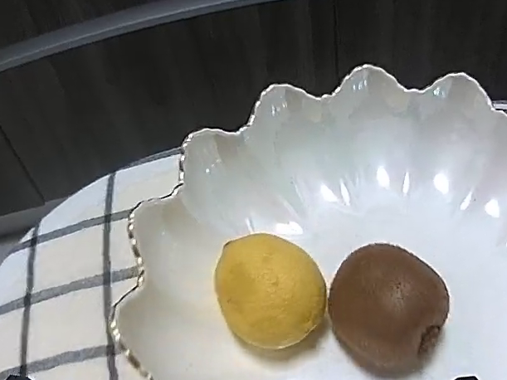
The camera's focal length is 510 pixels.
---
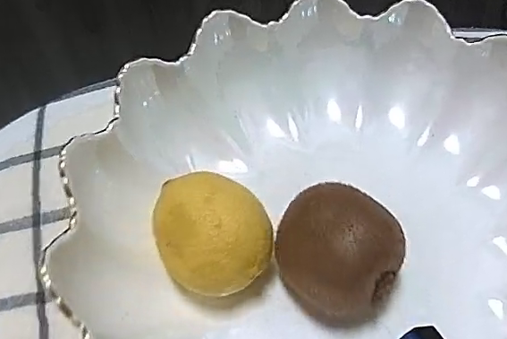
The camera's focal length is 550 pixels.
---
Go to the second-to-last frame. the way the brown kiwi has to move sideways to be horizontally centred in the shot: left.
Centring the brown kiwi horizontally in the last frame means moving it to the left.
